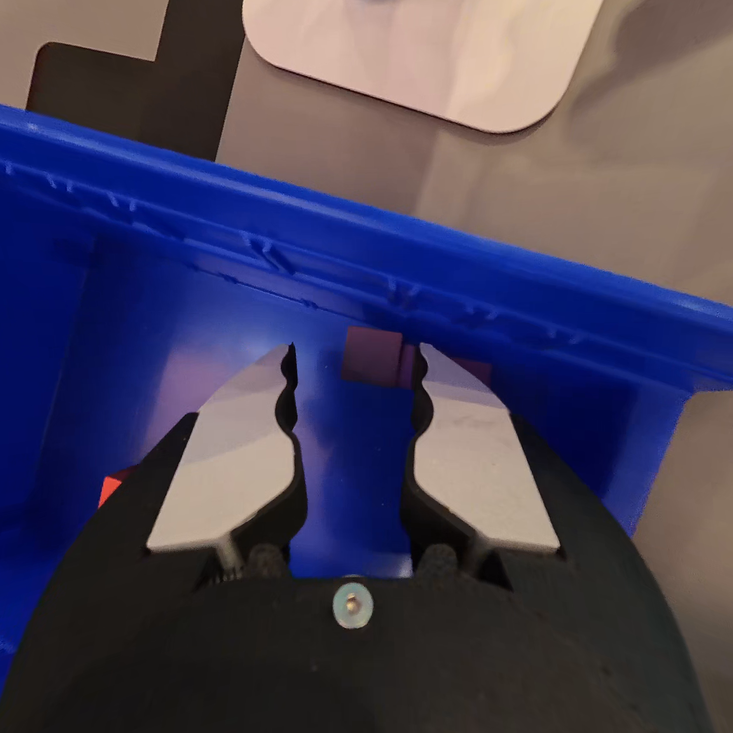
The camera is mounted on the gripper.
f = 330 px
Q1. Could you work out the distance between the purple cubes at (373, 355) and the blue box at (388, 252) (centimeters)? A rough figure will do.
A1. 7

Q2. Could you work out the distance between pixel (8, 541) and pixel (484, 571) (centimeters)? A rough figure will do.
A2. 27

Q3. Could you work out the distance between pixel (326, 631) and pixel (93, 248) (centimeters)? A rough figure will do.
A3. 23

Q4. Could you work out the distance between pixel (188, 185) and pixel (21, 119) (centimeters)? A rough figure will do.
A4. 4

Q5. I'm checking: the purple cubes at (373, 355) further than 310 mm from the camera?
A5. No.

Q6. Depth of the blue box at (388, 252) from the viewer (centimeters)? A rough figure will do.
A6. 8

